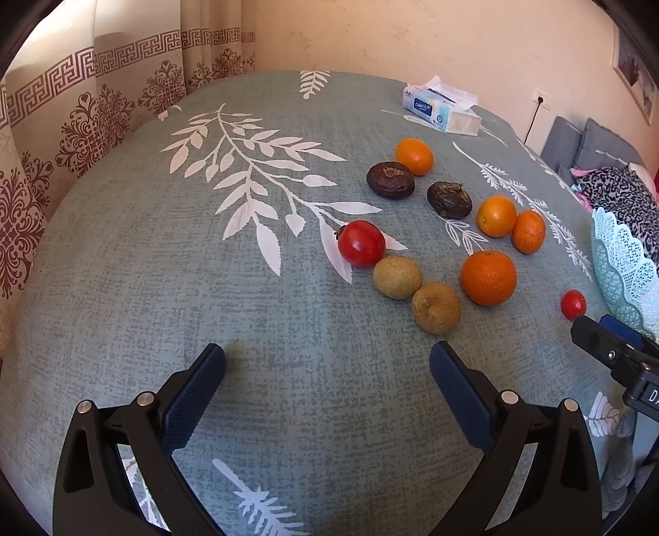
What is the depth value of point (223, 436)? Answer in inches.
3.6

What is the depth value of the table at (123, 268)? Answer in inches.
5.4

What is the depth value of point (149, 135)? Answer in inches.
9.8

What is the depth value of point (403, 411)? Answer in inches.
4.1

What is the depth value of point (428, 89)? Answer in inches.
13.8

What is the depth value of point (314, 385)? Answer in inches.
4.4

